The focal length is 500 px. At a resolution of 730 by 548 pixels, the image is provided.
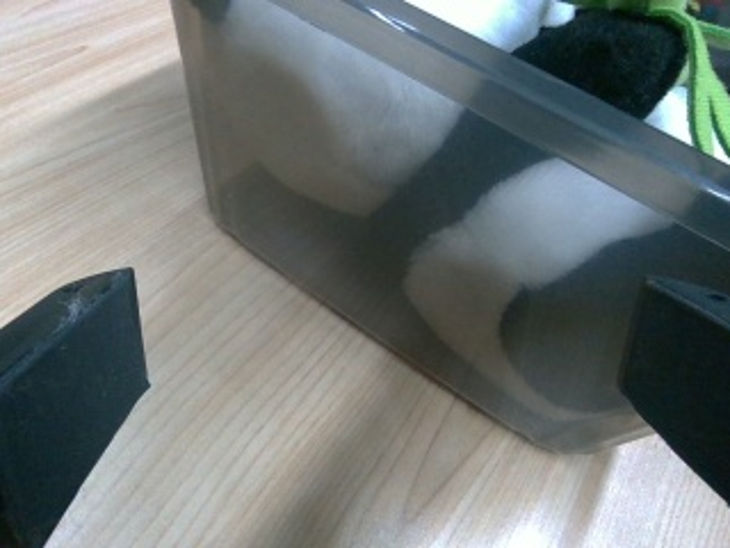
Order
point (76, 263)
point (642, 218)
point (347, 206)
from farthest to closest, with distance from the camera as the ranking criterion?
point (76, 263)
point (347, 206)
point (642, 218)

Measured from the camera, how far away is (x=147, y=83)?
26.8cm

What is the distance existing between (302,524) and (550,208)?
0.121 m

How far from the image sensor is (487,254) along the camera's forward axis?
0.137 meters

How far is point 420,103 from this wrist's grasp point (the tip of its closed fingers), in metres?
0.049

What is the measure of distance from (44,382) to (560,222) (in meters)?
0.107

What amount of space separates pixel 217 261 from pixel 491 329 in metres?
0.117

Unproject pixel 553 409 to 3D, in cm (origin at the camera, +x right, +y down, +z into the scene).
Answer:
(6.2, 4.5, 16.8)

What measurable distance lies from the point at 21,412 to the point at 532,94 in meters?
0.095

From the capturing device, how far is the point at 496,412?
0.187m

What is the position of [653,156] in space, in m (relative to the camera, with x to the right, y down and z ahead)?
(0.050, -0.020, 0.088)

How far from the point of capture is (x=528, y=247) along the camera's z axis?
0.420 feet

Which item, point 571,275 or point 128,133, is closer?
point 571,275

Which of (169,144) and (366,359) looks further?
(169,144)

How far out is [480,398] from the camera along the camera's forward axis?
0.186 metres

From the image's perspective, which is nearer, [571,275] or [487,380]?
[571,275]

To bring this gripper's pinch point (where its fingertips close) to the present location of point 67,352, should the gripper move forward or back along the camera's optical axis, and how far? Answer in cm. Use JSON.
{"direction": "back", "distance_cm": 4.6}

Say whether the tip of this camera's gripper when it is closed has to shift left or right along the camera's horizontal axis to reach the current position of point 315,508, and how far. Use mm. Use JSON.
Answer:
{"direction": "left", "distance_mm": 19}

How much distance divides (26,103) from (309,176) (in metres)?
0.183

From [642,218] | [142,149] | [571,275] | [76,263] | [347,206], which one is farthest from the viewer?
[142,149]

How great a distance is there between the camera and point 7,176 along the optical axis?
0.690ft

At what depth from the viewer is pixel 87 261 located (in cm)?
19.5

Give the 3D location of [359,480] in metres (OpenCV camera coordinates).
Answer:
(-0.002, 0.071, 0.169)

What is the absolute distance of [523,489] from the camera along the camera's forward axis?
0.594 feet

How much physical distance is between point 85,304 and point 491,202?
93 millimetres

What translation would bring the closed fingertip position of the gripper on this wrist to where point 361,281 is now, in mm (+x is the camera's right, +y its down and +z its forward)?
(-4, -5, 66)

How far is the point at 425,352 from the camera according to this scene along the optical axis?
0.610 ft
